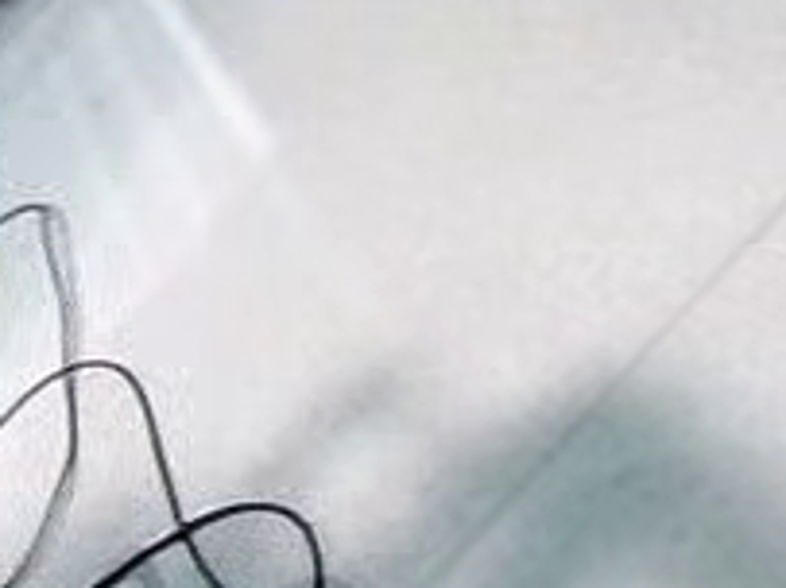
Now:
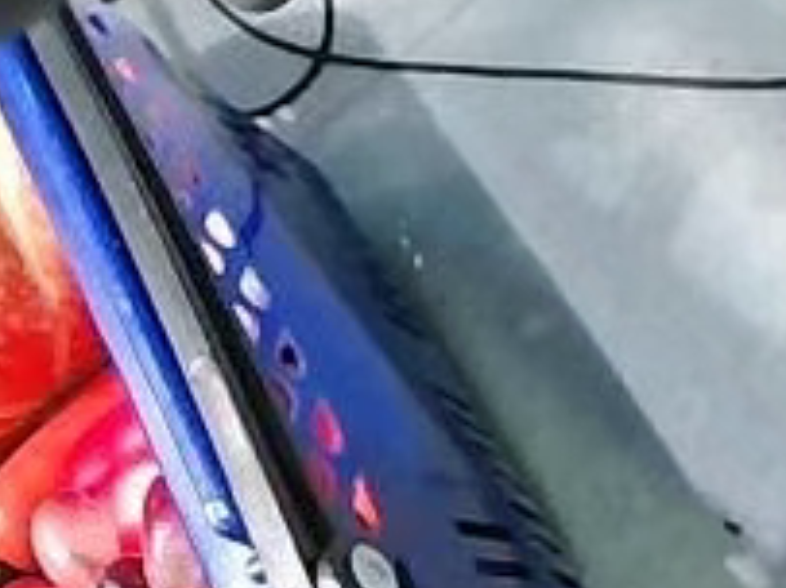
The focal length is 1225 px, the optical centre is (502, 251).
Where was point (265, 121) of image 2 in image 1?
out of view
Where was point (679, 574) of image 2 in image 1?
out of view
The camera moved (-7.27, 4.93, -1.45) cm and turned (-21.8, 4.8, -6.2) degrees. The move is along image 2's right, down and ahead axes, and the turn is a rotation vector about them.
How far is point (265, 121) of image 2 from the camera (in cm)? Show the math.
In image 1: out of view, so can't triangulate
Estimated depth ≈ 77.3 cm
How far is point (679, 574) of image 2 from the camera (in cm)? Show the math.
In image 1: out of view, so can't triangulate
Estimated depth ≈ 59.5 cm
